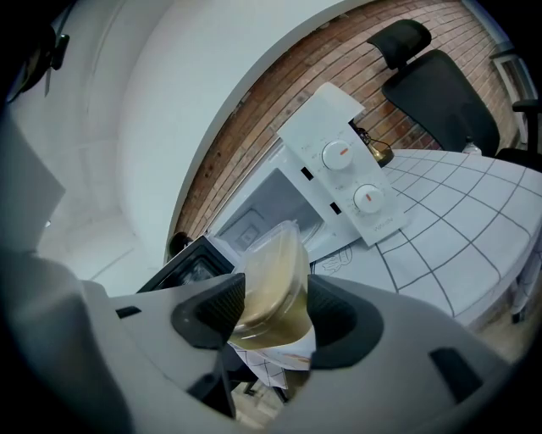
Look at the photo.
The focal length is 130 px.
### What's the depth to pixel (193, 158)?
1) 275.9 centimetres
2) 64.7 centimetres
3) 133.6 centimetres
2

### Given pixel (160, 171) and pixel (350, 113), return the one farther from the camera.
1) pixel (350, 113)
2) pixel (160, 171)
2

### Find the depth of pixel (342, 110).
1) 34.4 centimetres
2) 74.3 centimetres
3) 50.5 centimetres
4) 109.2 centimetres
1

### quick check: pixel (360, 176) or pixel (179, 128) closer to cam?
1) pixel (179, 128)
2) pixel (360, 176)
2

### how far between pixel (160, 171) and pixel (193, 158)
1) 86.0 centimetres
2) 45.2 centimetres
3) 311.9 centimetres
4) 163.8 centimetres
2

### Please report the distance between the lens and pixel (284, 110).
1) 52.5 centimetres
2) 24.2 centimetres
1

